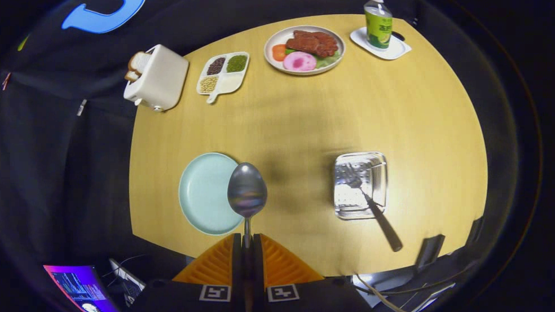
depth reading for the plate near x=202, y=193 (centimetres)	42.0
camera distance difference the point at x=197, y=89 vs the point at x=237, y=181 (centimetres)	33.5
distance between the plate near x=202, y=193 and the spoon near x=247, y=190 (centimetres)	32.8
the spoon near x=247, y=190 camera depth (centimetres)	14.4
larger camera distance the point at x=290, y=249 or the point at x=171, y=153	point at x=171, y=153
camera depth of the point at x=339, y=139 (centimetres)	35.7
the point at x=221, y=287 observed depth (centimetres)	6.0
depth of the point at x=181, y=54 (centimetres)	60.4
